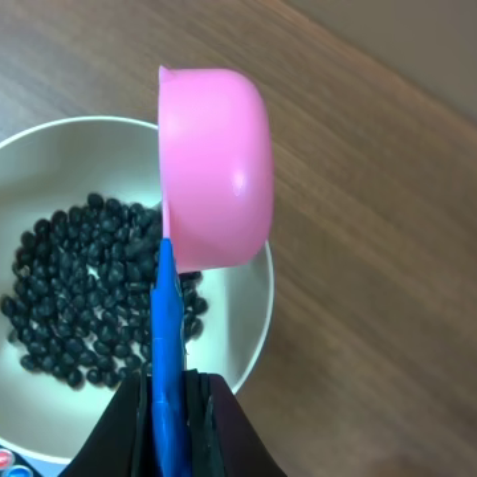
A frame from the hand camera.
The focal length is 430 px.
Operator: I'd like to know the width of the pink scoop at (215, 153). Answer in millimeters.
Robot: It measures about 34 millimeters.
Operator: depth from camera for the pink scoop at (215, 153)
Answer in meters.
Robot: I'd say 0.125 meters.
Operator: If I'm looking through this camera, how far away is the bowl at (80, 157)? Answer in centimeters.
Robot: Approximately 24.8 centimeters.
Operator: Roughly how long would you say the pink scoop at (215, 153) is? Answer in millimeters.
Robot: I make the pink scoop at (215, 153) about 63 millimeters.
